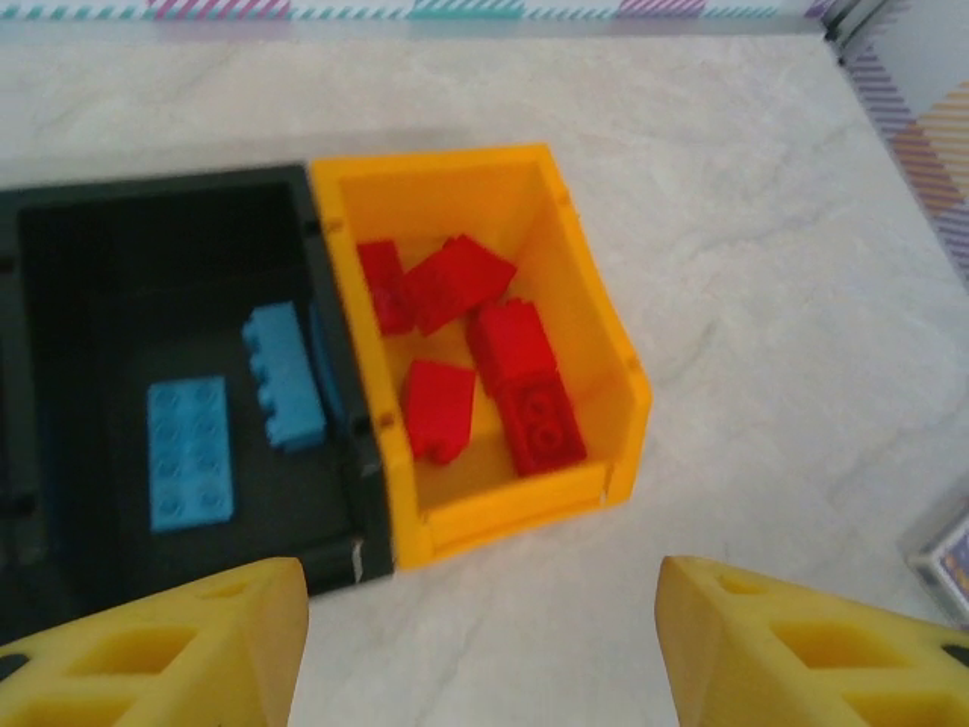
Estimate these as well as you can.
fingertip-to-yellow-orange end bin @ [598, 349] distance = 199 millimeters
